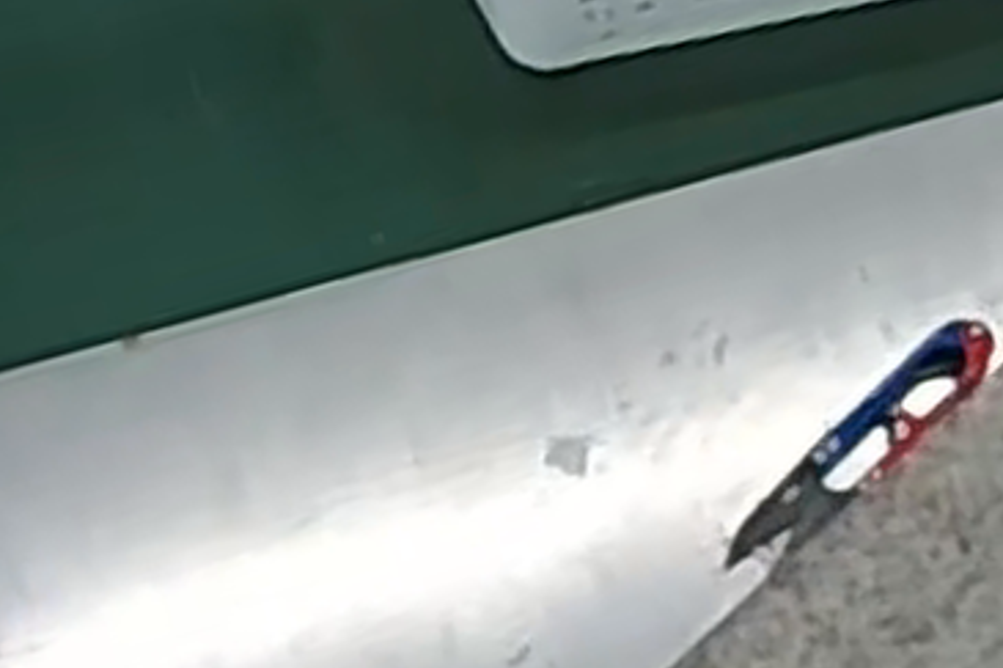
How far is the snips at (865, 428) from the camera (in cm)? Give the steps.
Edges: (728, 568), (990, 327)
Real span ~ 9.8 cm
Apparent span = sqrt((990 - 728)**2 + (568 - 327)**2) = 356 px
Focal length ~ 2090 px
Distance from the camera = focal length * real span / apparent span = 2090 * 9.8 / 356 = 57.5 cm
